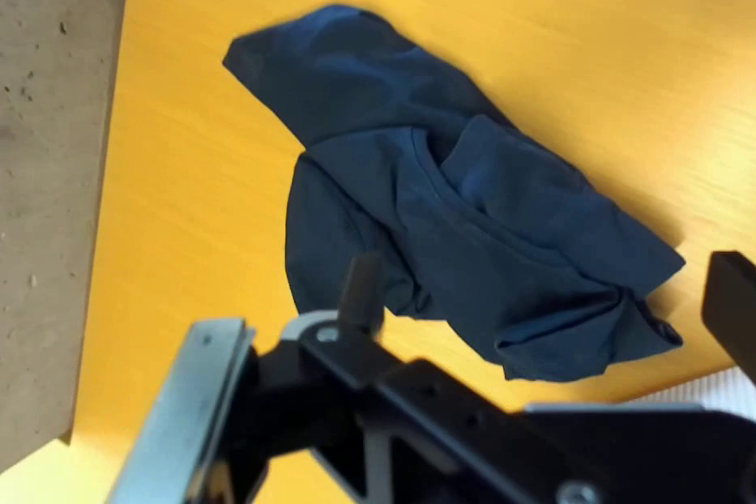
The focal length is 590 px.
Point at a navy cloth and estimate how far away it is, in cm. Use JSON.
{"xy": [449, 204], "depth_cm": 43.8}
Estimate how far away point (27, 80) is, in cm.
51.9
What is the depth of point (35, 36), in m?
0.510
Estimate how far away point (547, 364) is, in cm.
43.9
